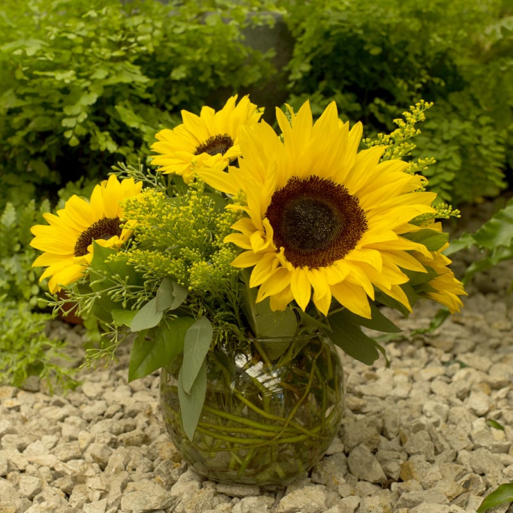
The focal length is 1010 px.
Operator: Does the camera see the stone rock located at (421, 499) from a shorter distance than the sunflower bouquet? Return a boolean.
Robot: False
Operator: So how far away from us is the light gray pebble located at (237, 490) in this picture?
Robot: 91.0 centimetres
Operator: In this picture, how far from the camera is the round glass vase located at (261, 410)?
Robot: 84.2 centimetres
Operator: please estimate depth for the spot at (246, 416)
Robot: 84.2 centimetres
